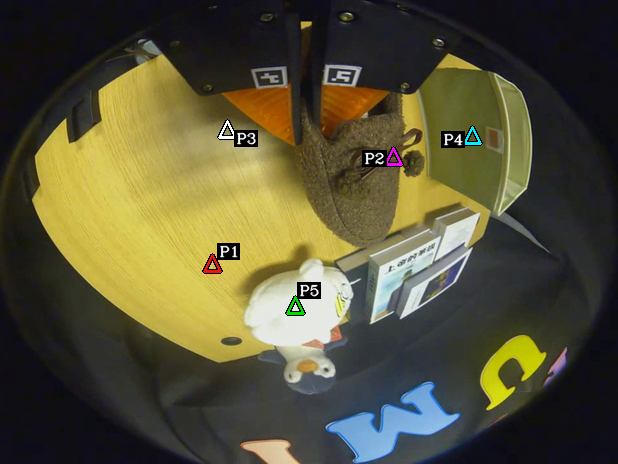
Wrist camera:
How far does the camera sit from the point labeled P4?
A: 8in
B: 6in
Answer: A
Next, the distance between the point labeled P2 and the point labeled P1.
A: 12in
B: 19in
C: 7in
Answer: A
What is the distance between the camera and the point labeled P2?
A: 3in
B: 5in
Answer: B
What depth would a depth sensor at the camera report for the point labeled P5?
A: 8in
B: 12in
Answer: B
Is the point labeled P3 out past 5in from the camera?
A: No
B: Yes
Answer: B
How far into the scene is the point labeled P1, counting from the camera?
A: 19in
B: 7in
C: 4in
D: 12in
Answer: D
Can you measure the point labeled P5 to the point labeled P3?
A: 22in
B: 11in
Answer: B
